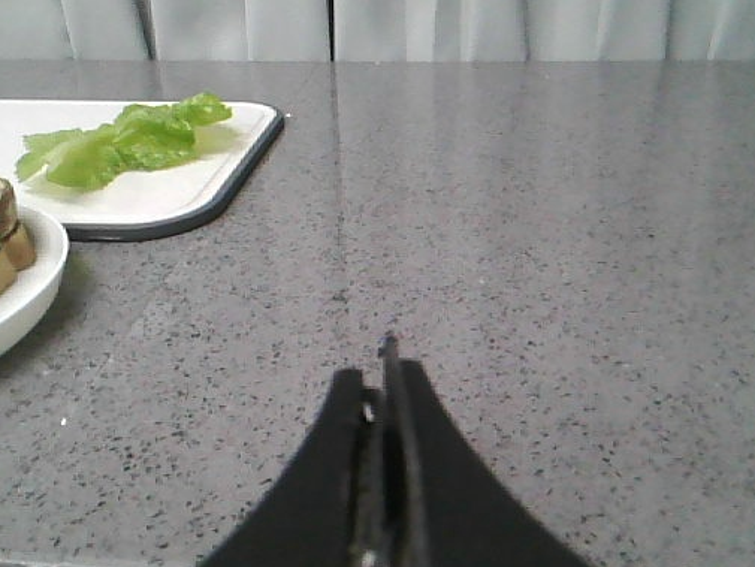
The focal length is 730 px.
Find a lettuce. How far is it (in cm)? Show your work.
Location: (150, 136)
Endpoints: (17, 175), (230, 112)
Span in the image = √((230 - 17)² + (175 - 112)²) = 222 px
Physical span ≈ 14.3 cm
Depth = focal length · physical span / span in the image = 730 · 14.3 / 222 = 47.0 cm
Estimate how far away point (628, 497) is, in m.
0.22
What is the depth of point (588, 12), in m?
0.73
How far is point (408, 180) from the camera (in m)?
0.46
